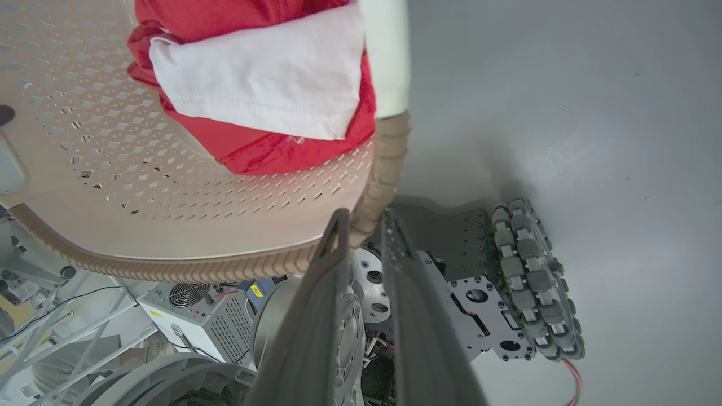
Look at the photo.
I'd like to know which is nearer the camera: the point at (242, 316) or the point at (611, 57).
The point at (611, 57)

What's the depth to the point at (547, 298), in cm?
27.3 centimeters

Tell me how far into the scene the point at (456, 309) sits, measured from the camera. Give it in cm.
36.8 centimeters

